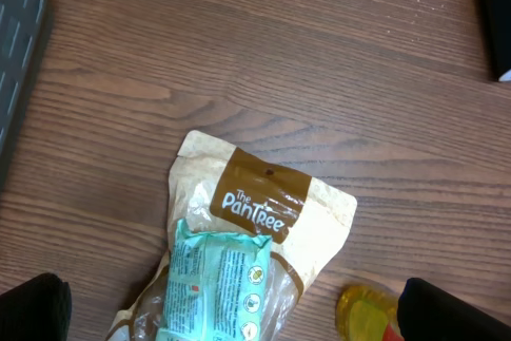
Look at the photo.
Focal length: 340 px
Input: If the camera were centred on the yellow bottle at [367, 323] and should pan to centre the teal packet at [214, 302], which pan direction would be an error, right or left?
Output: Right.
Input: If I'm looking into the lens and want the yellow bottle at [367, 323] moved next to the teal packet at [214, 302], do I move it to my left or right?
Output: Right.
